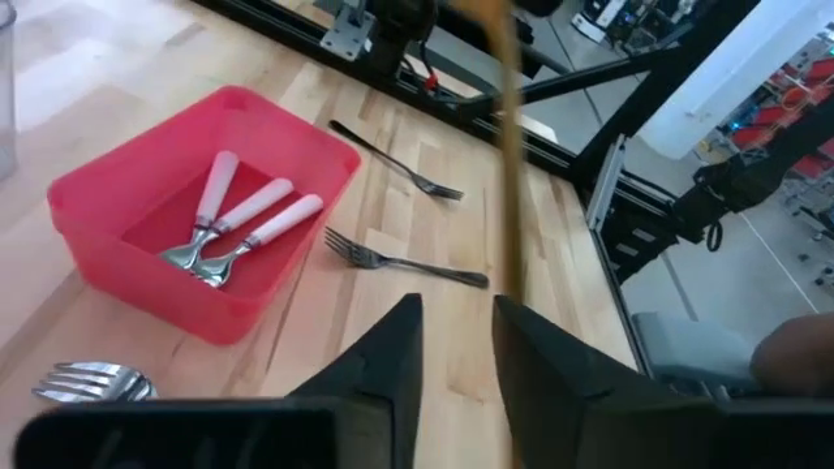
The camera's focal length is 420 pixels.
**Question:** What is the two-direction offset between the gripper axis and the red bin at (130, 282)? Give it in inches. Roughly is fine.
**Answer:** left by 7, down by 2

